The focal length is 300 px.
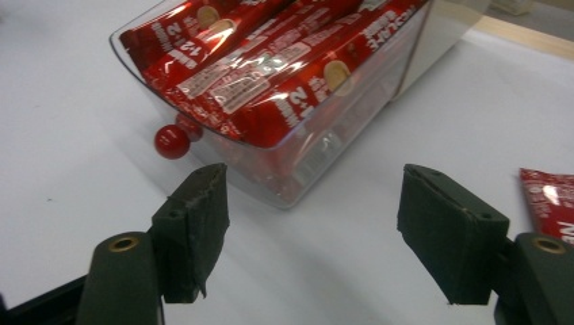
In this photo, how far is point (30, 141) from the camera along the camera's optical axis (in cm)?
18.8

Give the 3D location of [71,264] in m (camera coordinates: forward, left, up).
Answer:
(0.139, 0.103, -0.049)

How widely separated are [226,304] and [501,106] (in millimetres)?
232

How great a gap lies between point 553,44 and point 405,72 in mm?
271

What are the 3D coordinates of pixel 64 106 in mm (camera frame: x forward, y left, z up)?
(210, 160, 40)

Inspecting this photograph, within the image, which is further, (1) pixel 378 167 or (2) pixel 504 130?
(2) pixel 504 130

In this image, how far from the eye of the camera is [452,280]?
7.1 centimetres

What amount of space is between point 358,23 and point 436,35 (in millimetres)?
61

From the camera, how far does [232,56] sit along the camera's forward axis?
0.511 ft

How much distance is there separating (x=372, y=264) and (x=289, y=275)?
0.041 m

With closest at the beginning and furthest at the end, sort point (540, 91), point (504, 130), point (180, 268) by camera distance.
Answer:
point (180, 268) → point (504, 130) → point (540, 91)

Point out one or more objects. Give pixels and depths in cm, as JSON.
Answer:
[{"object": "red knob", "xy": [171, 141], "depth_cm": 14.3}, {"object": "loose sachet", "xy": [548, 199], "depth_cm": 15.4}]

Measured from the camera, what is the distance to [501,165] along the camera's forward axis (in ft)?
0.600

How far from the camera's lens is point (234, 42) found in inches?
6.63

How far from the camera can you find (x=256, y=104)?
11.8cm

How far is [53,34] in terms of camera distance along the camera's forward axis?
0.273 metres

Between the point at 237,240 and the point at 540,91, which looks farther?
the point at 540,91

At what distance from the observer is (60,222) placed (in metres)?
0.153
